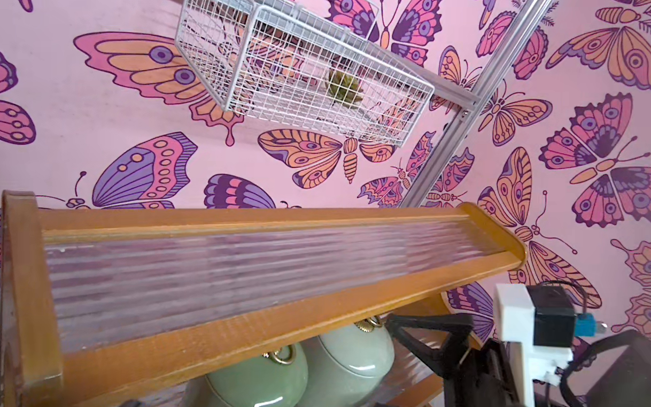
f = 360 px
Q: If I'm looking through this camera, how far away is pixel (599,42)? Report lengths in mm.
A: 677 mm
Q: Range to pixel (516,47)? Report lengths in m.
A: 0.778 m
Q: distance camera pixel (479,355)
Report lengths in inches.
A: 12.6 in
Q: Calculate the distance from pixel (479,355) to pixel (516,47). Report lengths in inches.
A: 27.1 in
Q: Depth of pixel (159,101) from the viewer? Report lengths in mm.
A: 463 mm
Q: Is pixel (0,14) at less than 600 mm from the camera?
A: Yes
